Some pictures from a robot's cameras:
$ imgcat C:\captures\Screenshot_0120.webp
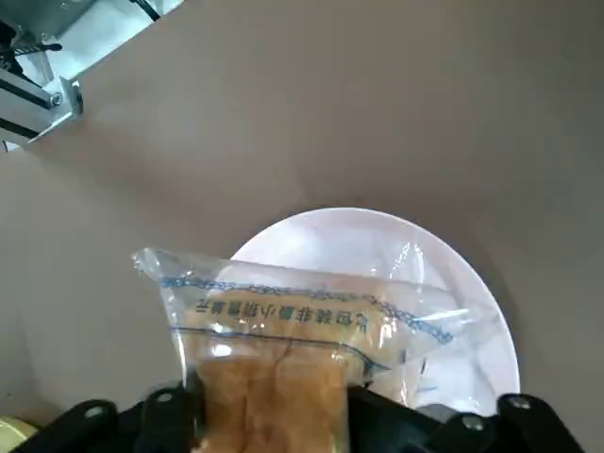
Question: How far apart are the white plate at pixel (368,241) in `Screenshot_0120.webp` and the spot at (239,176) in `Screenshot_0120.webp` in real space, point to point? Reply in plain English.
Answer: Estimated: 0.102 metres.

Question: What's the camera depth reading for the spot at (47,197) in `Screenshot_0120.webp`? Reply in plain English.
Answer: I'd say 0.299 metres.

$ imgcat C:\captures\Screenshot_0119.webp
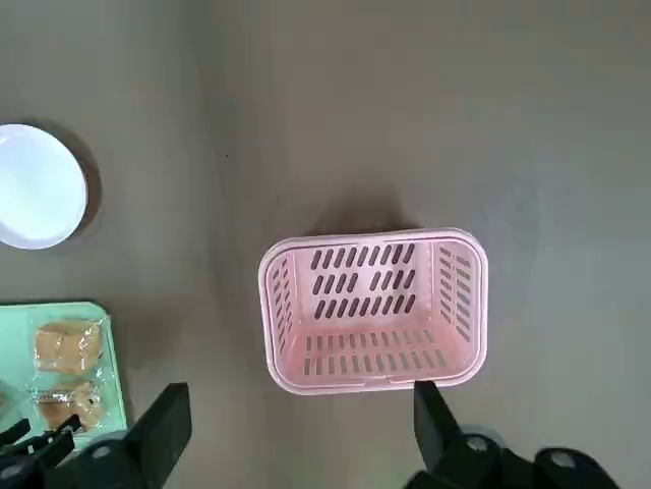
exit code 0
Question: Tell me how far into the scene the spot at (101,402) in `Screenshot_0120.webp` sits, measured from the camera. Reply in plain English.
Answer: I'd say 0.102 metres.

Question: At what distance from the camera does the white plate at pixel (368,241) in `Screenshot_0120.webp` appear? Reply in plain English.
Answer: That's 0.212 metres.

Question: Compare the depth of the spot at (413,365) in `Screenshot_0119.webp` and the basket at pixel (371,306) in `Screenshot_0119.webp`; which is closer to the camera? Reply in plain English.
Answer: The spot at (413,365) in `Screenshot_0119.webp` is nearer the lens.

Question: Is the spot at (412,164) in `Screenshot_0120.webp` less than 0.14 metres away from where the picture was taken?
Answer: no

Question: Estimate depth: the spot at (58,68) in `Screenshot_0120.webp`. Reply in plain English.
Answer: 0.316 metres.

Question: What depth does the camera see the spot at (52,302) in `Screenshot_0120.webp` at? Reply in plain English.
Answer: The camera is 0.284 metres from the spot at (52,302) in `Screenshot_0120.webp`.

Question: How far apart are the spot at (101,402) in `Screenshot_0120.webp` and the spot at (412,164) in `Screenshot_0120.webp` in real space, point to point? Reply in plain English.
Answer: About 0.195 metres.

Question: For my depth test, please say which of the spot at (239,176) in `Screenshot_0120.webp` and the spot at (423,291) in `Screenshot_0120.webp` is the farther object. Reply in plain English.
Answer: the spot at (239,176) in `Screenshot_0120.webp`

